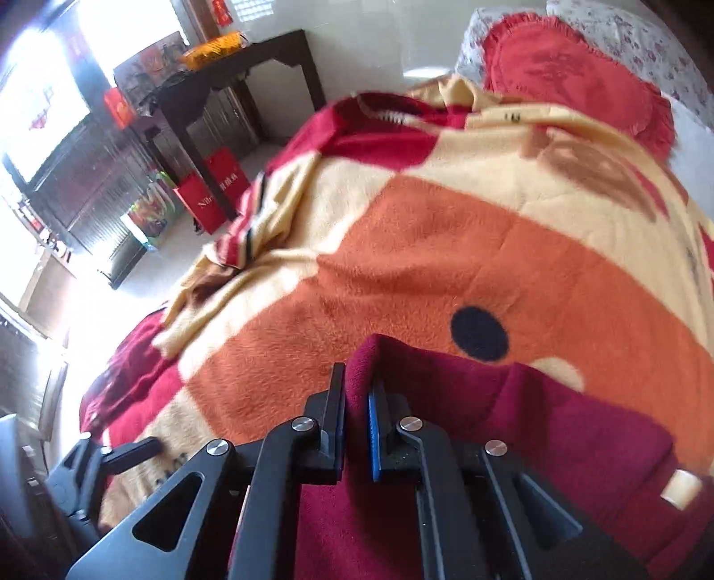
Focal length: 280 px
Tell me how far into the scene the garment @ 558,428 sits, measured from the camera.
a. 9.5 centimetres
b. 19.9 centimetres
a
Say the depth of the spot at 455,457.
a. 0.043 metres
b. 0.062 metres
b
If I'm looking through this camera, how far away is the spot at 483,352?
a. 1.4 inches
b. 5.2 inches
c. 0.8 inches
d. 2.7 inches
b
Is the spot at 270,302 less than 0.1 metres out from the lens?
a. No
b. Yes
a
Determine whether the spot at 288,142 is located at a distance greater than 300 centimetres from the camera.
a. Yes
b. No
b
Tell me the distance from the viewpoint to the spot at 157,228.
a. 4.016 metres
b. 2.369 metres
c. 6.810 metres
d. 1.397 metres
d
